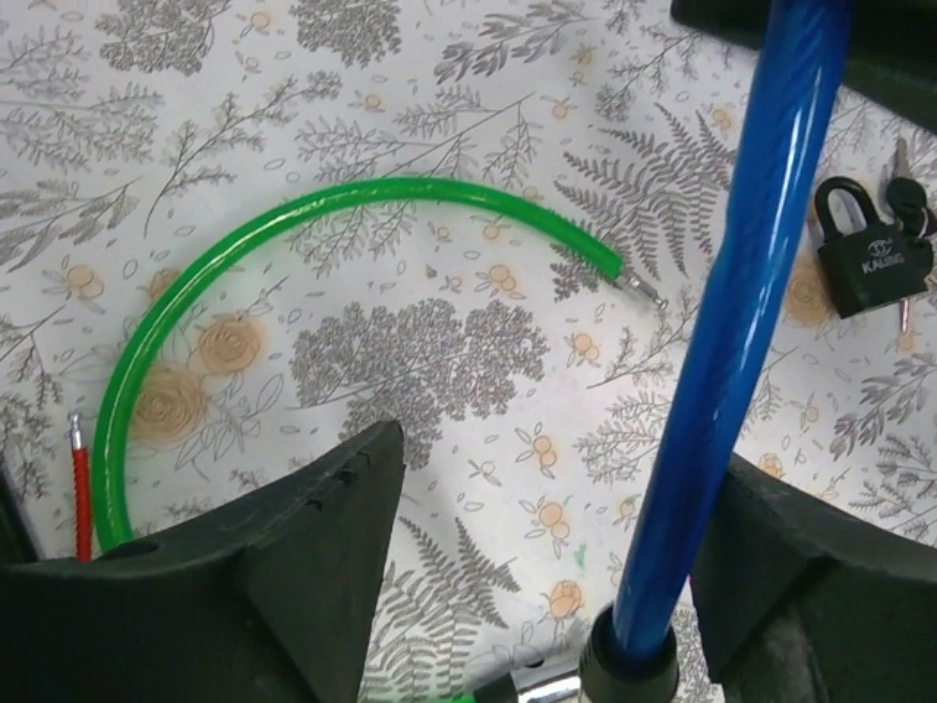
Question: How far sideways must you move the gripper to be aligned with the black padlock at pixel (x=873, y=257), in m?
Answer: right by 0.203 m

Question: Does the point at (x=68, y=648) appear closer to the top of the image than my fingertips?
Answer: no

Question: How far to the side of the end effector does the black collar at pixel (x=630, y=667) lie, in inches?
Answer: right by 0.7 in

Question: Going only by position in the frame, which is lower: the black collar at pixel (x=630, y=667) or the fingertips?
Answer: the black collar at pixel (x=630, y=667)

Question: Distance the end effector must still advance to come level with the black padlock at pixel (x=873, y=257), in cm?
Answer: 21.0 cm

